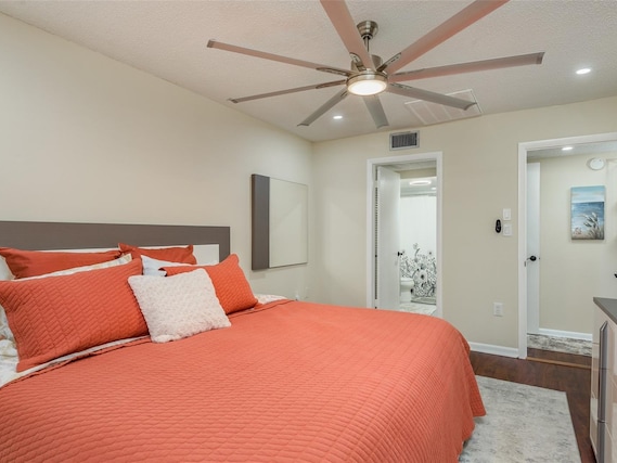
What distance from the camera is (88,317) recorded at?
160 centimetres

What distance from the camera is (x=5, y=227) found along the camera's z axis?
1968 millimetres

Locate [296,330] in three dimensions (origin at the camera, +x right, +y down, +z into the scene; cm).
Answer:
(-6, 55, 194)

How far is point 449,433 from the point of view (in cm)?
154

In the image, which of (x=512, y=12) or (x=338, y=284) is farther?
(x=338, y=284)

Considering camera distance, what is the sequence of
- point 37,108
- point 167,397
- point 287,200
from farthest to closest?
point 287,200 > point 37,108 > point 167,397

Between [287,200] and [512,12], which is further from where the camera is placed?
[287,200]

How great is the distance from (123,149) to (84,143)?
0.25m

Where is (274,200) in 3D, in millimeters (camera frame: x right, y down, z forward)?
(-367, -349, 3897)

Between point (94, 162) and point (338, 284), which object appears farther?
point (338, 284)

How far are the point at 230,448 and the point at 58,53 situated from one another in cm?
248

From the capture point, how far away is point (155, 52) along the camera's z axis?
2.37m

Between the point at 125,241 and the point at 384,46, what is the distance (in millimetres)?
2182

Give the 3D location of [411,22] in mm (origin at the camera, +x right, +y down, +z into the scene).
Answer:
(586, -1185, 1951)

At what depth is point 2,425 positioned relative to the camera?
1162 millimetres

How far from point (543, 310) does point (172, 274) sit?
4386 mm

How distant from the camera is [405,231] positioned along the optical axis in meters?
6.48

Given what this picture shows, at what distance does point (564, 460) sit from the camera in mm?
1829

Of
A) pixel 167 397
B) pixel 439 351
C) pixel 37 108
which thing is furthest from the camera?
pixel 37 108

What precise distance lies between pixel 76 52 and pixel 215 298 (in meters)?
1.80

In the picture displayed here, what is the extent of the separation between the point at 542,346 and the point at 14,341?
453cm

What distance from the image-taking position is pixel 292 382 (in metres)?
1.25

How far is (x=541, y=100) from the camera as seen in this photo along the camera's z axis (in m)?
3.04
